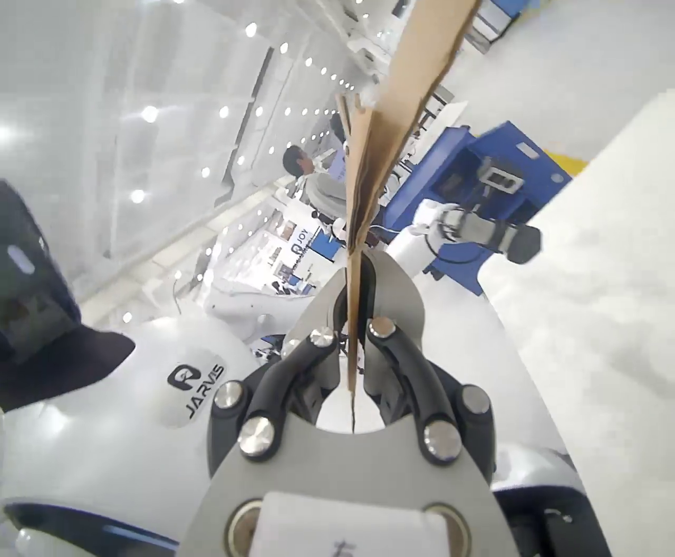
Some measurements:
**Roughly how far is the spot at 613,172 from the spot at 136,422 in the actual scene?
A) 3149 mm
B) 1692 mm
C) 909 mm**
C

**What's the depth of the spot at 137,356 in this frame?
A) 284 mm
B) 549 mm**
A

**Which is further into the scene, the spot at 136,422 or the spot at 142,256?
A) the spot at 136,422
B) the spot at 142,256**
B

